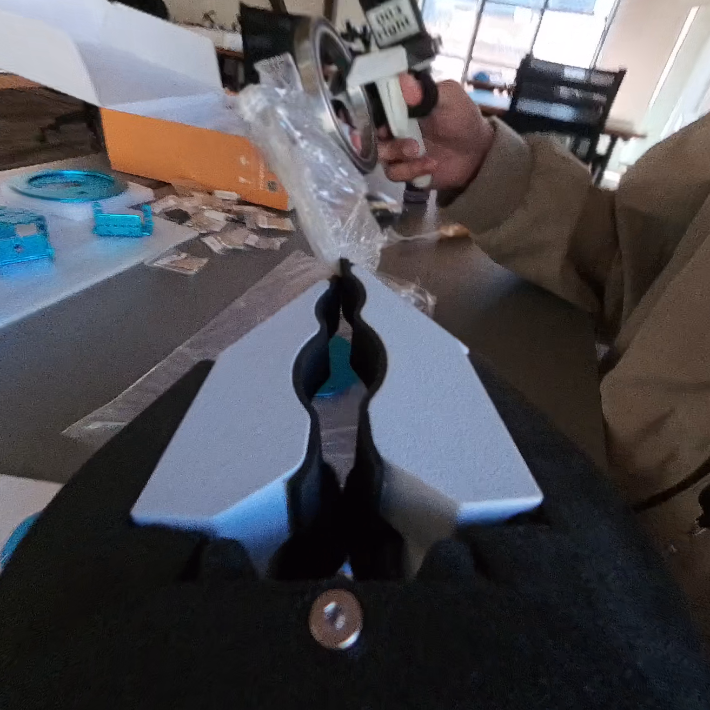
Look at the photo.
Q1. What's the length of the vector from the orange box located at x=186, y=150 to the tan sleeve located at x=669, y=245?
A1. Estimated: 0.575 m.

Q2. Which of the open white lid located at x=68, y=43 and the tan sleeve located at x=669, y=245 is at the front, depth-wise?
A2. Going with the tan sleeve.

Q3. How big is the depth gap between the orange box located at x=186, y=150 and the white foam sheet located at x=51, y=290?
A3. That's about 0.204 m.

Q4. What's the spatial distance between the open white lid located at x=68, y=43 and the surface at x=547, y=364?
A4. Around 0.698 m, point to point.

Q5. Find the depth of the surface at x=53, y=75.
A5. The surface at x=53, y=75 sits about 0.556 m away.

